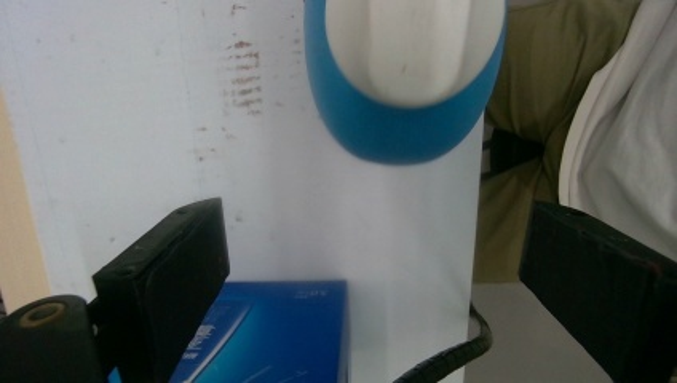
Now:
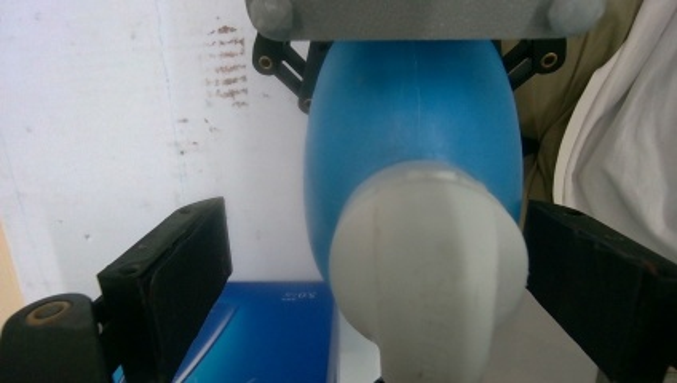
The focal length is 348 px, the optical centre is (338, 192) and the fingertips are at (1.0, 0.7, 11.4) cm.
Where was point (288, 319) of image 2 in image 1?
[300, 315]
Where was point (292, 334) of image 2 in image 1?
[305, 328]
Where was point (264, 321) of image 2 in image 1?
[277, 317]
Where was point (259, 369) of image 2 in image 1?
[273, 360]
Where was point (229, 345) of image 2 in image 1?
[243, 341]
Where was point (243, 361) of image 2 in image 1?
[258, 353]
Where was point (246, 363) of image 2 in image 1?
[260, 358]
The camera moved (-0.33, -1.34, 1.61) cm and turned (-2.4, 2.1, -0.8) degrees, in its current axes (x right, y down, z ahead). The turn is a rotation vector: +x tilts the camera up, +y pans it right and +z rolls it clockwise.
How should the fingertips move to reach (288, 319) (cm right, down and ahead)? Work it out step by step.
Match in image 1: (300, 315)
Lens distortion: small
With the camera's turn undone = (300, 315) rotated by (2.4, -2.1, 0.8) degrees = (286, 299)
Parallax in y = 299 - 319 = -20 px
Pixels from centre = 299 - 192 = 107 px
Depth = (focal length × move down - pixels from centre × move ahead) / parallax = (348 × (-1.34) - 107 × 1.61) / (-20) = (-466.32 - 172.27) / (-20) = -638.59 / (-20) = 31.9 cm
Right of the camera ≈ -4.7 cm
Down from the camera ≈ 11.8 cm
Offset = (right, down, depth) - fingertips = (-4.7, 11.8, 31.9) - (1.0, 0.7, 11.4) = (-5.7, 11.1, 20.5) cm
Is that point where the fingertips would close? no
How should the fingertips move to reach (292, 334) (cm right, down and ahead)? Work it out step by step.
Match in image 1: (305, 328)
Lens distortion: small
With the camera's turn undone = (305, 328) rotated by (2.4, -2.1, 0.8) degrees = (291, 311)
Parallax in y = 311 - 334 = -23 px
Pixels from centre = 311 - 192 = 119 px
Depth = (focal length × move down - pixels from centre × move ahead) / parallax = (348 × (-1.34) - 119 × 1.61) / (-23) = (-466.32 - 191.59) / (-23) = -657.91 / (-23) = 28.6 cm
Right of the camera = (x - centre x) × depth / focal length = (292 - 338) × 28.6 / 348 = -3.8 cm
Down from the camera = (y - centre y) × depth / focal length = (334 - 192) × 28.6 / 348 = 11.7 cm
Offset = (right, down, depth) - fingertips = (-3.8, 11.7, 28.6) - (1.0, 0.7, 11.4) = (-4.8, 11.0, 17.2) cm
Is that point where the fingertips would close? no
